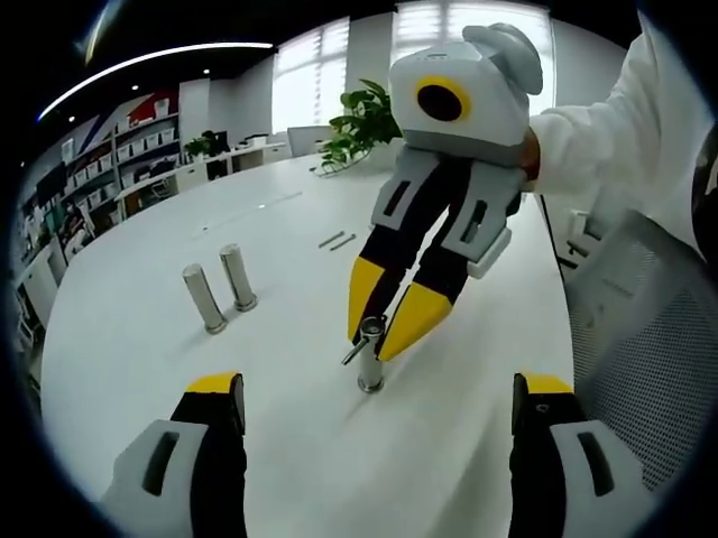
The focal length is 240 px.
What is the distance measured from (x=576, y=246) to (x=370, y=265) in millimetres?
1697

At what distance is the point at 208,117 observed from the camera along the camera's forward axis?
3068 millimetres

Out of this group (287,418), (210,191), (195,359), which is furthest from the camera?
(210,191)

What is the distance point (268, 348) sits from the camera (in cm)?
17.8

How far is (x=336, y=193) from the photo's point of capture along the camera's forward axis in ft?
1.75

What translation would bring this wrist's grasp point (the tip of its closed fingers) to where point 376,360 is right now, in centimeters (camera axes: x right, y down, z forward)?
(-0.2, -0.7, 1.9)

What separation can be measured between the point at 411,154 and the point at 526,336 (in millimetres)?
197

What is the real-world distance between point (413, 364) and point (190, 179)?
2.81m

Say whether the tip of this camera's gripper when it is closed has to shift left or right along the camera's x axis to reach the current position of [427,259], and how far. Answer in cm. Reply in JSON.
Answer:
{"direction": "right", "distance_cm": 2.4}

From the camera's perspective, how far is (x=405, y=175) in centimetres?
14.0

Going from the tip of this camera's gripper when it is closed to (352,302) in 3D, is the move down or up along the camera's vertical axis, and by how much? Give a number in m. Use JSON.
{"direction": "up", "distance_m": 0.042}

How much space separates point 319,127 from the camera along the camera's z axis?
4.920 ft

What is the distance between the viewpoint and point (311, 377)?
0.16m

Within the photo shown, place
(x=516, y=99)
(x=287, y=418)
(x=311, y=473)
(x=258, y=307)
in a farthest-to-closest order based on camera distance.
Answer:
(x=258, y=307) → (x=287, y=418) → (x=311, y=473) → (x=516, y=99)

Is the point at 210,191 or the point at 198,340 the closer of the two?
the point at 198,340

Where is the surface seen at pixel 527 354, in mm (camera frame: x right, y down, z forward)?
(142, 75, 178)

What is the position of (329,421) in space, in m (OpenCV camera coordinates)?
(-0.030, 0.097, 0.133)

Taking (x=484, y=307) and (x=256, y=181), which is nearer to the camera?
(x=484, y=307)

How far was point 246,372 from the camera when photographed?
0.15 meters

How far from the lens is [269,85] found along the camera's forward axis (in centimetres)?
286.5

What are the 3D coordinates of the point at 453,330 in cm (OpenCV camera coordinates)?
(7.3, 5.1, 20.5)

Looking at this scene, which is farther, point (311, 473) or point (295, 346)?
point (295, 346)

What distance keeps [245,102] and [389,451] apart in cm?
540.3

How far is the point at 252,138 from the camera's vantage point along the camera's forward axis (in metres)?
2.76

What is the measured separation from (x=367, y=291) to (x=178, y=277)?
288mm

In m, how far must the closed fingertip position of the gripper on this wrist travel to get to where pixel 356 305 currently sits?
0.05

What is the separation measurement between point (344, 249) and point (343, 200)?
216 mm
